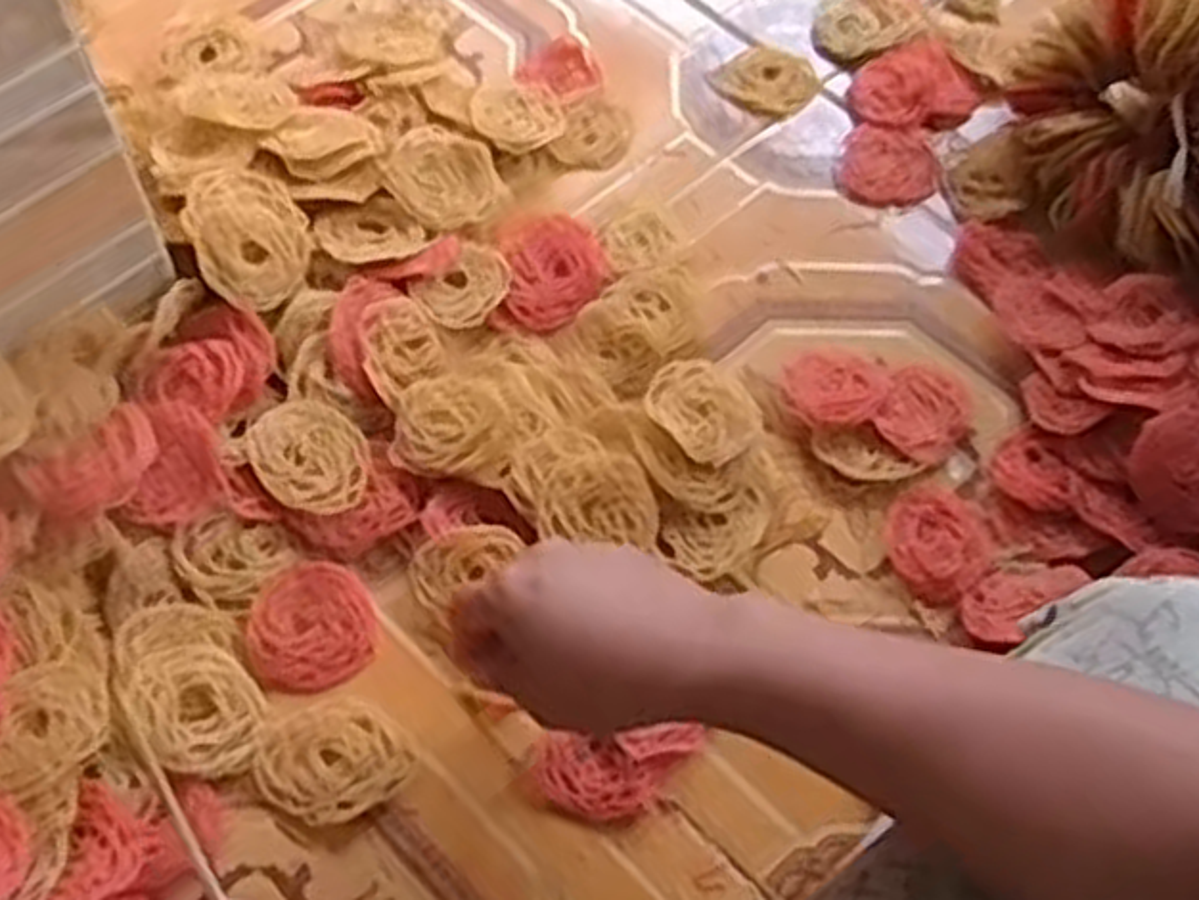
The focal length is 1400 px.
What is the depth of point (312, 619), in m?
0.67
